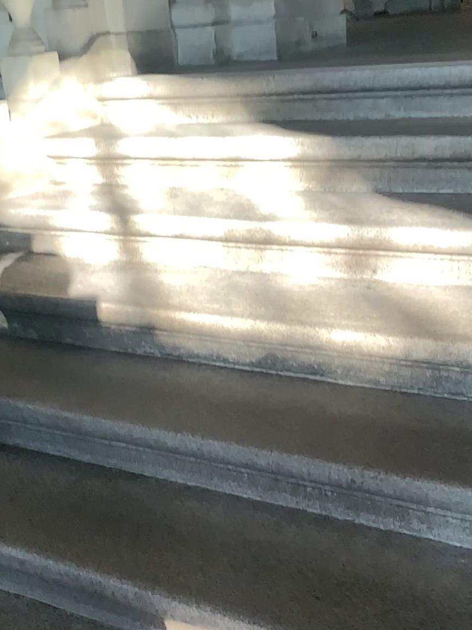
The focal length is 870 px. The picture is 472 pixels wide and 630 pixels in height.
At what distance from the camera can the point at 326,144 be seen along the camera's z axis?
8.21ft

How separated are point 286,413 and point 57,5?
5.92 feet

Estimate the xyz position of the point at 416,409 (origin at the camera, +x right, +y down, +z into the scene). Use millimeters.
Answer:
(362, 190, 1757)

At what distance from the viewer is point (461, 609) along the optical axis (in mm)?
1390

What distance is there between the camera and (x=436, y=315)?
191cm

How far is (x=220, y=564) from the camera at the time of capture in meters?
1.54

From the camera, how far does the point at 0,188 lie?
273 centimetres

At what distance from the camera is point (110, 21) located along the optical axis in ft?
10.0

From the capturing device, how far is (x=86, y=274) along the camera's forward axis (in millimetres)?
2336

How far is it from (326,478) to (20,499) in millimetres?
651

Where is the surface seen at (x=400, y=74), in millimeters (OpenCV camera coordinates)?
(473, -692, 2582)

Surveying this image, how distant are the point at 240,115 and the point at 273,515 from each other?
148cm

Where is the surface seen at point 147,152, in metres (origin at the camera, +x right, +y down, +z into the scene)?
(-0.28, -0.50, 2.72)

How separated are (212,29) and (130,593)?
2.36 m

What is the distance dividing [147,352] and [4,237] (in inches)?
29.5

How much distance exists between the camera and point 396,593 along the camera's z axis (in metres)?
1.44

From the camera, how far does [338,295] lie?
2.04 m
